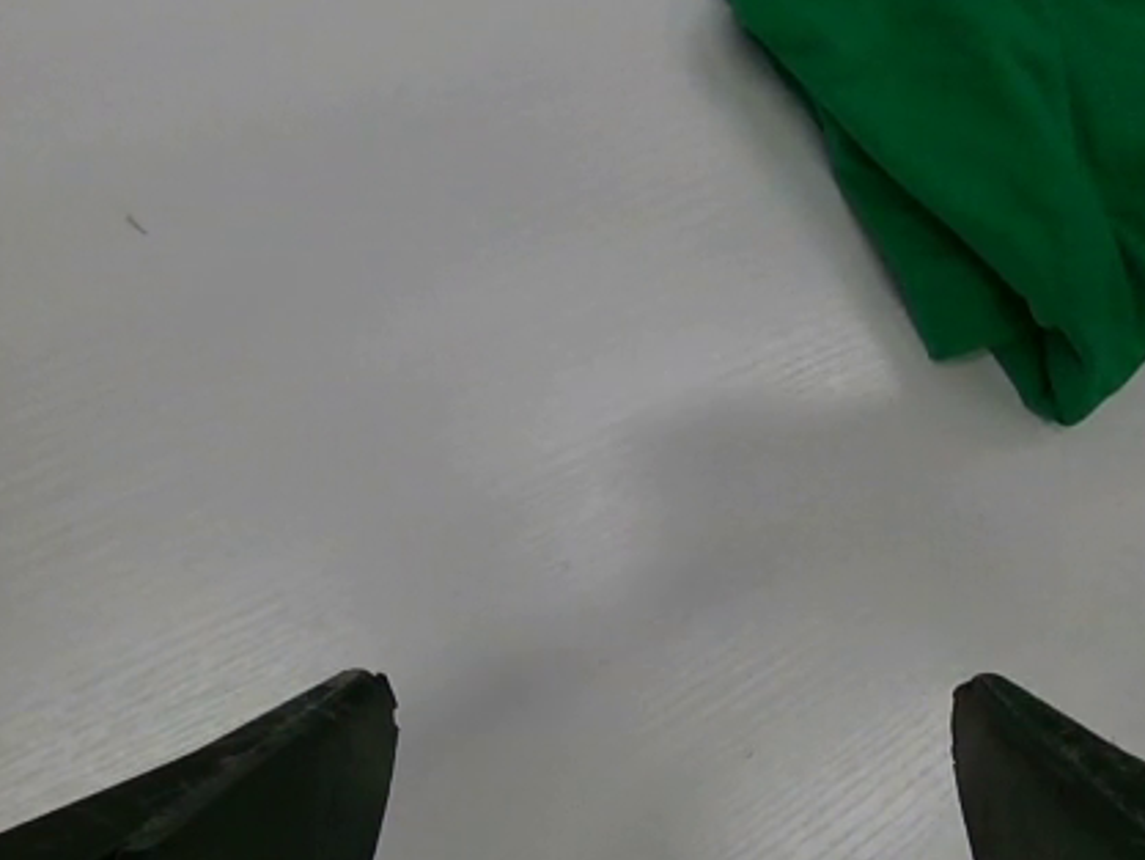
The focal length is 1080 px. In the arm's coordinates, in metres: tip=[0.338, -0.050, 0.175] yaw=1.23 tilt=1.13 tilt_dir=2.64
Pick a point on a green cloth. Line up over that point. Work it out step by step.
Green cloth: at (1058, 97)
Going straight down, the gripper lands at: (512, 748)
Error right in the image ≈ 0.168 m
Error up in the image ≈ 0.212 m
Image right, in the arm's axes = (cos(yaw), sin(yaw)) = (cos(1.23), sin(1.23)) = (0.334, 0.942)
Image up, in the arm's axes = (-sin(yaw), cos(yaw)) = (-0.942, 0.334)
Move = error right × image right + error up × image up = 0.168 × (0.334, 0.942) + 0.212 × (-0.942, 0.334) = (-0.144, 0.229) m
Target = tip + move = (0.338, -0.050) + (-0.144, 0.229) = (0.194, 0.179) m
Distance to move = √((-0.144)² + 0.229²) = 0.271 m
Already lined up (within 0.02 m)? 0.271 ≥ 0.02, so no
